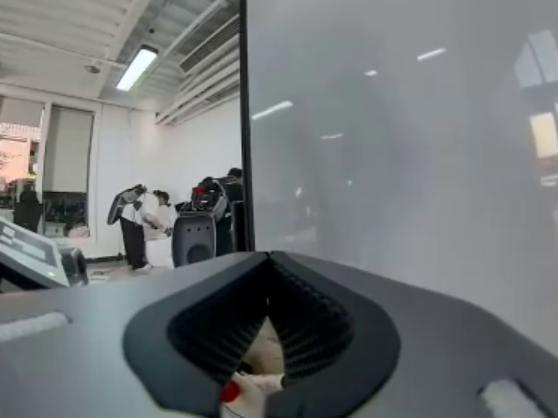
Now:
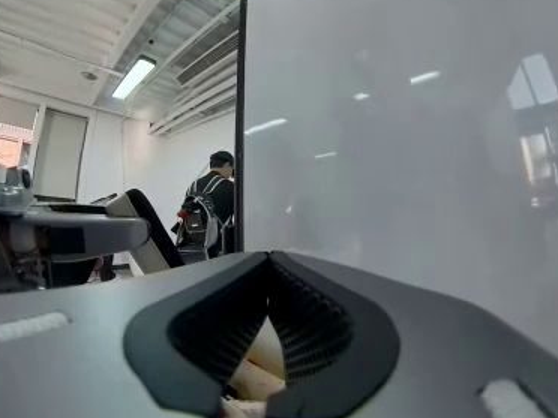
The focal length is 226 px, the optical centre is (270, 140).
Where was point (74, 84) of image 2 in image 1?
[77, 79]
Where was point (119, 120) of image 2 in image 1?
[124, 112]
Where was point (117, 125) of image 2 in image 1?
[123, 117]
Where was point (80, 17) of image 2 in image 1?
[78, 11]
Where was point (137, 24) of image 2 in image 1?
[136, 14]
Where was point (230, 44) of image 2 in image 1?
[231, 28]
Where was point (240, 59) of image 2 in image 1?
[242, 43]
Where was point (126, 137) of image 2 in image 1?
[133, 128]
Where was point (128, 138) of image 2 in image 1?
[135, 129]
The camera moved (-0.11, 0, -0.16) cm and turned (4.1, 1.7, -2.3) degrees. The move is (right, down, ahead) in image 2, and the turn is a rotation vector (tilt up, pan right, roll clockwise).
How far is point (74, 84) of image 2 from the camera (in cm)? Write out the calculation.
Same point in image 1: (77, 79)
Lens distortion: too large to triangulate
Depth by eye ~ 282.3 cm
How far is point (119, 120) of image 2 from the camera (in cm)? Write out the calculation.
Same point in image 1: (124, 112)
Lens distortion: too large to triangulate
Depth by eye ~ 386.1 cm
